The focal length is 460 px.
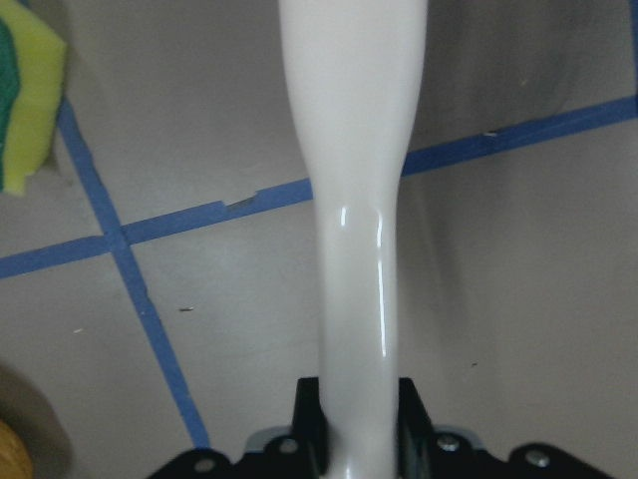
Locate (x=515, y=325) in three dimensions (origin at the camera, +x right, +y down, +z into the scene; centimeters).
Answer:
(9.5, 4.4, 22.9)

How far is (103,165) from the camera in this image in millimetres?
206

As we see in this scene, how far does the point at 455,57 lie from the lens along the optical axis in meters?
0.191

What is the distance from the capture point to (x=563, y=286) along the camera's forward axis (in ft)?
0.730

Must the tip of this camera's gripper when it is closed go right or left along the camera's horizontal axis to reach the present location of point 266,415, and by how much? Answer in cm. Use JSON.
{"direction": "left", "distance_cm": 4.2}

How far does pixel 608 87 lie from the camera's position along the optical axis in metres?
0.194

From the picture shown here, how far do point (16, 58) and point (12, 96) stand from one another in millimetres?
15

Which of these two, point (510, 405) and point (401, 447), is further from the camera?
point (510, 405)

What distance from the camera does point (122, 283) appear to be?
0.224m

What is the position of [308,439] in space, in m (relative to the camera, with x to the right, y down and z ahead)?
(-0.004, 0.052, 0.118)

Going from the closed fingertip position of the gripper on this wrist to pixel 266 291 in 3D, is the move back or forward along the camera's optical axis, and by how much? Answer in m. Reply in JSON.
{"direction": "forward", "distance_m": 0.065}

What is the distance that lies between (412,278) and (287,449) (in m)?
0.126

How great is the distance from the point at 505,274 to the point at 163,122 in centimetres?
17.2

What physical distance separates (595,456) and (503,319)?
105 mm

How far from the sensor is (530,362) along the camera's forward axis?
23.6 centimetres

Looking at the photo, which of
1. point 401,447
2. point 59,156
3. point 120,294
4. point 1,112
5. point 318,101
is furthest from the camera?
point 120,294

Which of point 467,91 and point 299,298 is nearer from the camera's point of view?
point 467,91

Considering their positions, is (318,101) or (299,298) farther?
(299,298)

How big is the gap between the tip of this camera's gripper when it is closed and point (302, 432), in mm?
43

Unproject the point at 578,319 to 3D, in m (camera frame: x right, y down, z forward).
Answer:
(0.126, 0.041, 0.228)

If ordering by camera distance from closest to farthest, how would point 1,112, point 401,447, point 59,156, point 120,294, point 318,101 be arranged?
1. point 318,101
2. point 401,447
3. point 1,112
4. point 59,156
5. point 120,294

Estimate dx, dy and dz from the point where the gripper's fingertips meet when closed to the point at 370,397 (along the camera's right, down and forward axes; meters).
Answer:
(0.001, -0.017, -0.038)

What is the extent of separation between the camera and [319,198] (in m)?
0.121

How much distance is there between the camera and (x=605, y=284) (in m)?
0.222

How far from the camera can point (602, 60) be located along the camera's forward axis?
0.625ft

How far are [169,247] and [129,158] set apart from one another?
0.045 m

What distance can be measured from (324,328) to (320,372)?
0.013 m
